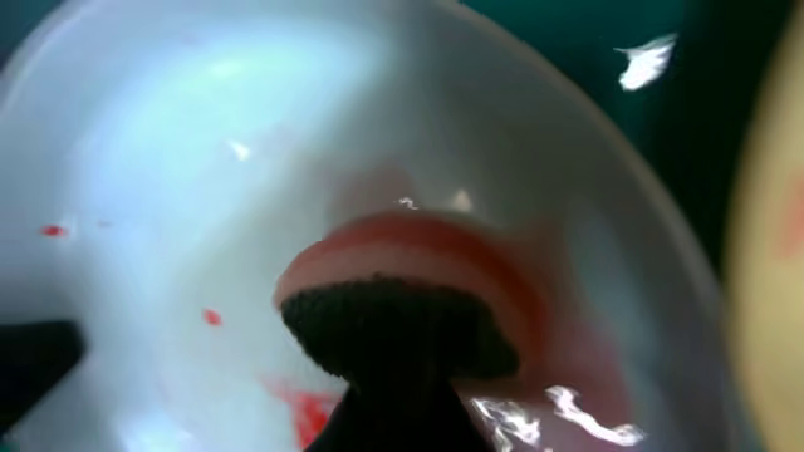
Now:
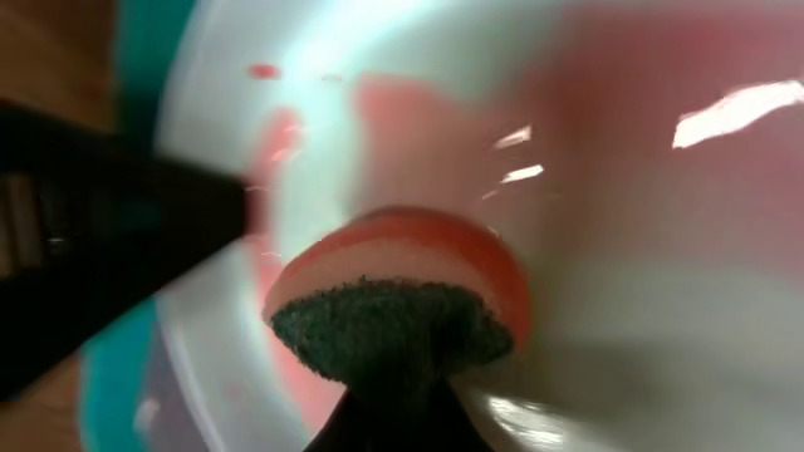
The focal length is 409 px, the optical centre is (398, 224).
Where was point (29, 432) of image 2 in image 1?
out of view
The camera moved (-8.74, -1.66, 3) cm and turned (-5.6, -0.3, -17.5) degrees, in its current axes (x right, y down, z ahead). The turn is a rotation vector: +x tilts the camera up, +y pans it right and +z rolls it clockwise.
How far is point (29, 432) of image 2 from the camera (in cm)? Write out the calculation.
Same point in image 1: out of view, so can't triangulate
Estimated depth ≈ 22.0 cm
